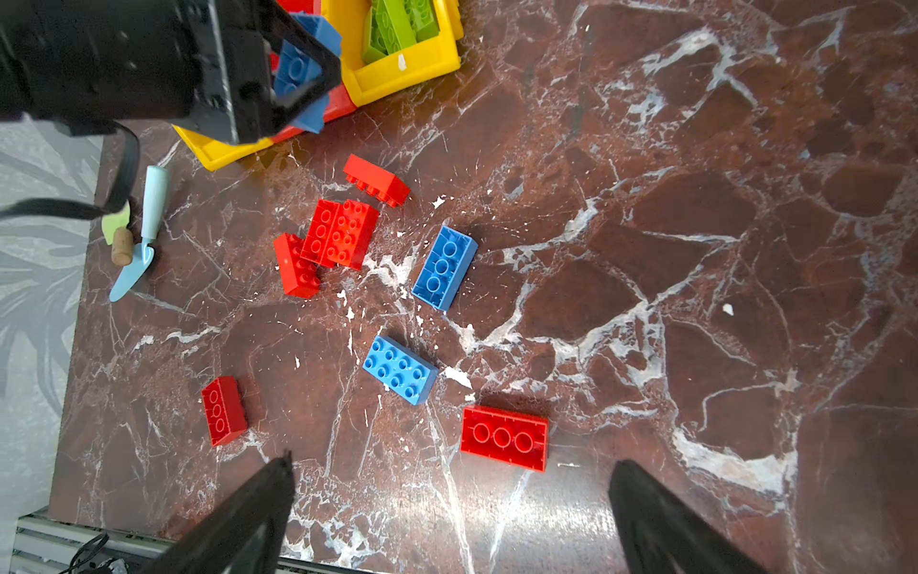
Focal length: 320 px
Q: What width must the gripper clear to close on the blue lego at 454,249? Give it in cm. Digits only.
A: 3.8
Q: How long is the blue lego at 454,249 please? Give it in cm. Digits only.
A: 6.6
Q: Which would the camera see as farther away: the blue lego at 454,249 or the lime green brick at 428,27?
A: lime green brick
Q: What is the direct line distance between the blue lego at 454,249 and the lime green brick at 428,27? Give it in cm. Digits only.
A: 22.8
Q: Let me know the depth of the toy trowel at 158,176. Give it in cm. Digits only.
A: 48.4
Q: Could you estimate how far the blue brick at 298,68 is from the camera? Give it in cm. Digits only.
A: 22.5
